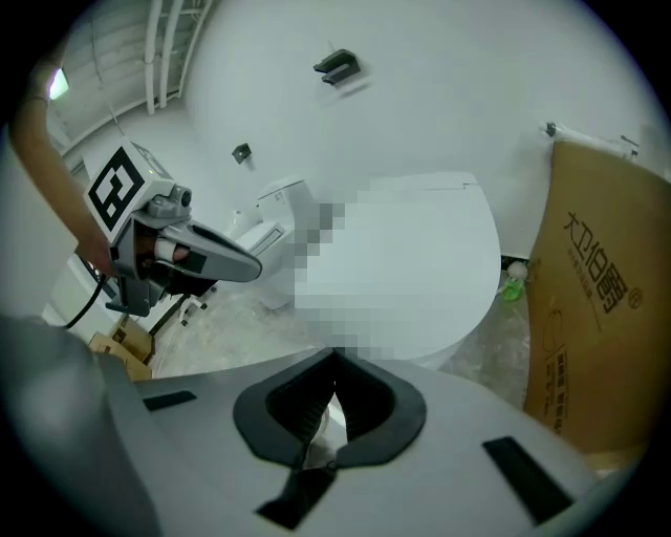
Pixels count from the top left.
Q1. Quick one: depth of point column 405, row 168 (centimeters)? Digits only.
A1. 63.4

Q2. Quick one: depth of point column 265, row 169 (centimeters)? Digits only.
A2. 115.3

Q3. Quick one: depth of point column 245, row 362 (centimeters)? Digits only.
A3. 72.5

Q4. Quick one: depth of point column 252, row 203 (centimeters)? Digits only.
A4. 165.9

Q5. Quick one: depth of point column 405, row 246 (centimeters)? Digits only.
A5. 26.1

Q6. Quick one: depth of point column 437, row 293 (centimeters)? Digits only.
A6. 17.6

